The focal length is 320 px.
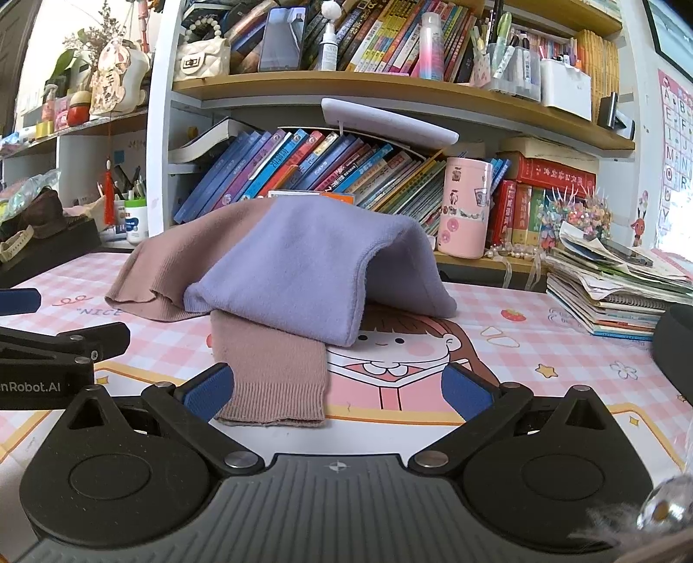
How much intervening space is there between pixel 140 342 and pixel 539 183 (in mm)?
696

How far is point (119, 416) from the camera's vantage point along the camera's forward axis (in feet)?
0.200

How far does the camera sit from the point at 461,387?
105 millimetres

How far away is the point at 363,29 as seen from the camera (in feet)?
1.514

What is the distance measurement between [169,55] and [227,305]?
494mm

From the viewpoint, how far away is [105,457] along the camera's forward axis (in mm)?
46

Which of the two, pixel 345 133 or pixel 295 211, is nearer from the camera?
pixel 295 211

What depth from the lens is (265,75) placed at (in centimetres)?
45.0

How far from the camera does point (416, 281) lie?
32.7 cm

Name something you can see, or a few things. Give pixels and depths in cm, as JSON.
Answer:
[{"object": "pink cup", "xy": [466, 208], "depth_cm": 47.6}, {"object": "tan sleeve", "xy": [277, 377], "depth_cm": 23.5}]

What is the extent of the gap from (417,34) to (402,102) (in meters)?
0.147

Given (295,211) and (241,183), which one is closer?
(295,211)

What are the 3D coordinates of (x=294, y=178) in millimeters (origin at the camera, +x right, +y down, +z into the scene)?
(-74, -200, 570)

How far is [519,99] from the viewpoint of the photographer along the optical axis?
40.9cm

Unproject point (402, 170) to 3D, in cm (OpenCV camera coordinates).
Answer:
(12.2, -21.1, 54.9)

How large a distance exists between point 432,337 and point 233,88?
0.543m

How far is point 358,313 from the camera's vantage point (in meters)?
0.267

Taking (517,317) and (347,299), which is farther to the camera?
(517,317)
